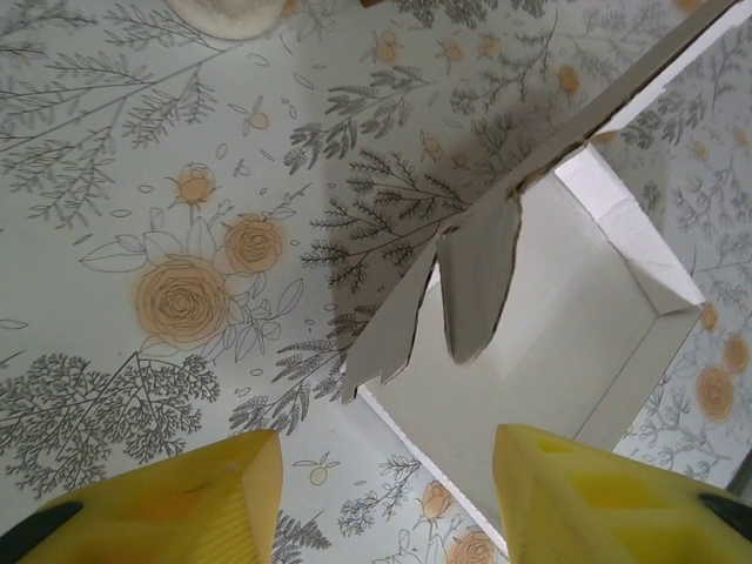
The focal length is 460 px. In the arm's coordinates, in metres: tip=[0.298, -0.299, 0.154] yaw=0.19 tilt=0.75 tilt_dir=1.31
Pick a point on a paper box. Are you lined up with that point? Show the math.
Paper box: pixel (544, 311)
Spot straight below the gripper: (280, 411)
Gap right in the picture ≈ 0.160 m
Gap up in the picture ≈ 0.055 m
Picture right, in the arm's axes = (cos(yaw), sin(yaw)) = (cos(0.19), sin(0.19)) = (0.982, 0.189)
Picture up, in the arm's axes = (-sin(yaw), cos(yaw)) = (-0.189, 0.982)
Move = gap right × picture right + gap up × picture up = 0.160 × (0.982, 0.189) + 0.055 × (-0.189, 0.982) = (0.147, 0.084) m
Target = tip + move = (0.298, -0.299) + (0.147, 0.084) = (0.445, -0.215) m
Length of the move = √(0.147² + 0.084²) = 0.169 m
Lined up (within 0.02 m)? 0.169 ≥ 0.02, so no
